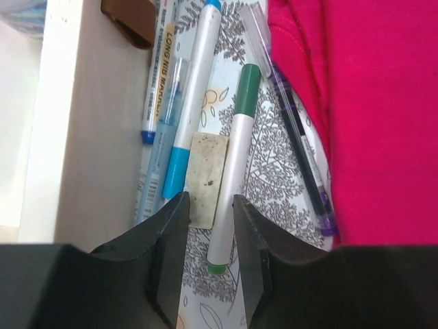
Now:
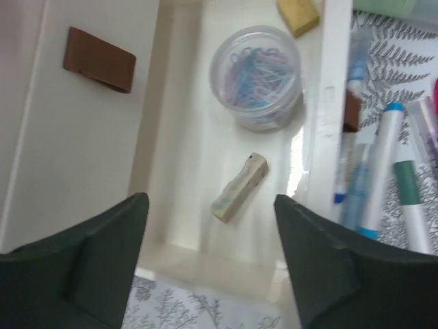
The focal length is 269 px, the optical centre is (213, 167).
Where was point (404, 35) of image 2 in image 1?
out of view
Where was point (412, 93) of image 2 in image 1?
[247, 5]
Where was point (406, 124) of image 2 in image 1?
[242, 40]
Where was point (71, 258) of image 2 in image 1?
on the gripper
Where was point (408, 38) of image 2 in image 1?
out of view
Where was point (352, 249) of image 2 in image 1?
on the gripper
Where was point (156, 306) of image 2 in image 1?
out of view
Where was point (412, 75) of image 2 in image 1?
out of view
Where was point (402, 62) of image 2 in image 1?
out of view
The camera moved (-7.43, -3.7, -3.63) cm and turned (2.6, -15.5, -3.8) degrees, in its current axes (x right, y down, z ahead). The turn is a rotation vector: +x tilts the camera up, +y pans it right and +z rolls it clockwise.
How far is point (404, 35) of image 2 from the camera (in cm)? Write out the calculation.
In image 1: out of view, so can't triangulate
Depth ≈ 20.0 cm
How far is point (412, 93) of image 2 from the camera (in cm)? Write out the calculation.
In image 1: (247, 5)
Lens distortion: small
With the camera's turn undone = (247, 5) rotated by (-2.6, 15.5, 3.8) degrees = (335, 14)
Shift in y = 14 - 93 = -79 px
Pixels from centre = 14 - 167 = -153 px
Depth = (focal length * move down - pixels from centre * move ahead) / shift = (269 * (-3.7) - (-153) * (-3.63)) / (-79) = (-995.3 - 555.39) / (-79) = -1550.69 / (-79) = 19.6 cm
